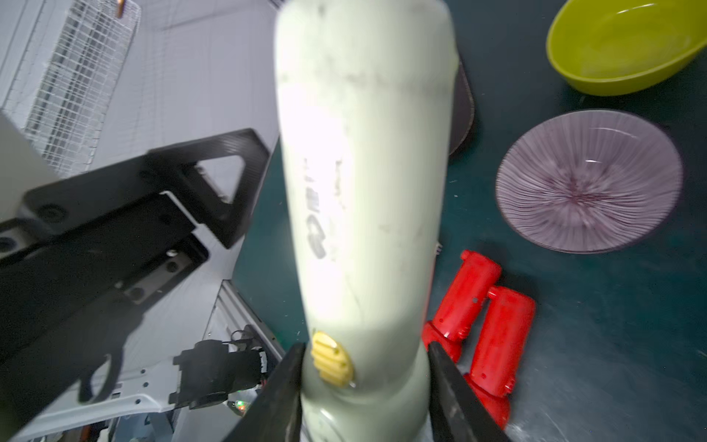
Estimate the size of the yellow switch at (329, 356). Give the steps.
Actual span ≈ 1.7 cm
Endpoints: (317, 332), (344, 386)
Apparent span = √((344 - 317)² + (386 - 332)²) = 60 px
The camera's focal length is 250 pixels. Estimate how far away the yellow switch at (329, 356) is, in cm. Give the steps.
Distance from the camera = focal length · actual span / apparent span = 250 · 1.7 / 60 = 7.1 cm
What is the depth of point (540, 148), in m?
0.237
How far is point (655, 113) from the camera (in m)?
0.222
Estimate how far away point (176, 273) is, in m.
0.123
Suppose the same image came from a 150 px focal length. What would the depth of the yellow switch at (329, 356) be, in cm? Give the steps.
Distance from the camera = focal length · actual span / apparent span = 150 · 1.7 / 60 = 4.2 cm
